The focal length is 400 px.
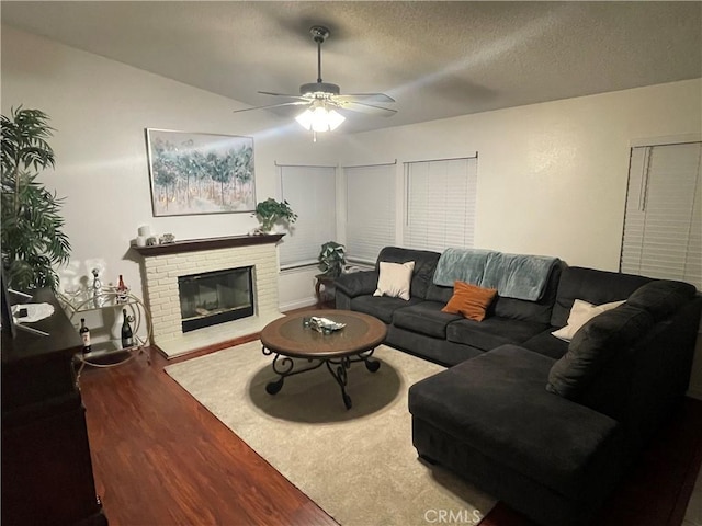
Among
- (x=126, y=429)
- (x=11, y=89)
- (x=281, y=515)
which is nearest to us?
(x=281, y=515)

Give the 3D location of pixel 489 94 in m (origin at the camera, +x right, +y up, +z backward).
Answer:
(1.27, 1.54, -3.69)

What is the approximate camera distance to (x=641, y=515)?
201 centimetres

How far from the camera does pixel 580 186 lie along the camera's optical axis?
357 cm

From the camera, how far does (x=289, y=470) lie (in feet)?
7.73

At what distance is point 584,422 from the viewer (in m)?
1.94

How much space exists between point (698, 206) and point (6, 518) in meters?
4.43

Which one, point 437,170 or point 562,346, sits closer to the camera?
point 562,346

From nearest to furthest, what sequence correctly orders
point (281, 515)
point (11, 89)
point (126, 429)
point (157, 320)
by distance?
point (281, 515) < point (126, 429) < point (11, 89) < point (157, 320)

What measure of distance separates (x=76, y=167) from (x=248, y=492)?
324 centimetres

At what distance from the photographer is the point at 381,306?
13.8 ft

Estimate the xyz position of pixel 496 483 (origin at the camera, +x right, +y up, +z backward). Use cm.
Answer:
(72, -110, -200)

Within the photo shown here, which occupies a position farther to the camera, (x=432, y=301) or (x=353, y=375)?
(x=432, y=301)

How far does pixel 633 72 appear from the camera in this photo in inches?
115

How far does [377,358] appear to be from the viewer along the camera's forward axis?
12.6ft

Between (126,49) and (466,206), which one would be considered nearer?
(126,49)

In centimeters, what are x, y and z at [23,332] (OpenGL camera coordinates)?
(-147, -31, -180)

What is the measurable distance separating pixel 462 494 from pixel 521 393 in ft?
2.04

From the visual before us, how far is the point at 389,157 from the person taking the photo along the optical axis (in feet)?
17.0

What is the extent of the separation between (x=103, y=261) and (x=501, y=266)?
12.7ft

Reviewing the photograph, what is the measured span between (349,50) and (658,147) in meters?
2.51

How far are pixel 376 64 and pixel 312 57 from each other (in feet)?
1.74

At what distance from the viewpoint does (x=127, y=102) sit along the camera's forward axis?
391cm
